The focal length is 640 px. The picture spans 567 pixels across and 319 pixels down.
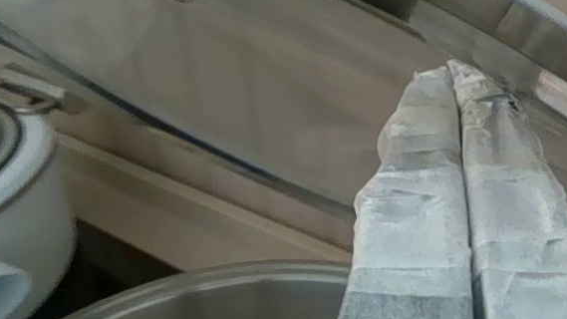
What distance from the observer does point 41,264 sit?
0.551m

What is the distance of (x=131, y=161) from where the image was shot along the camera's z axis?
0.761 m

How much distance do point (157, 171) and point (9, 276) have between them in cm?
24.9

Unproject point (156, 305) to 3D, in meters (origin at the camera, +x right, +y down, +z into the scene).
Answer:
(-0.064, 0.077, 0.358)

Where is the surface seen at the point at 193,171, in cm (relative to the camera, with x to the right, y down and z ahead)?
(-8.9, 1.2, 68.9)

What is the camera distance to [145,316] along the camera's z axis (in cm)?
35.7

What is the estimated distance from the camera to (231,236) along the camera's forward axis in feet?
2.033

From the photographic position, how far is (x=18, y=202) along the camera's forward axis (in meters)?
0.535

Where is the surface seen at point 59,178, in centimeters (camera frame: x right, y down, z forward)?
(-19.2, 1.6, 60.5)

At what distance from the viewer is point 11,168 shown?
0.549 metres

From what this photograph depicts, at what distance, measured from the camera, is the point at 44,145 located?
0.591m

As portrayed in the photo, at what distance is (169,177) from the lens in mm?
721

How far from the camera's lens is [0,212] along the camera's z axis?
20.26 inches
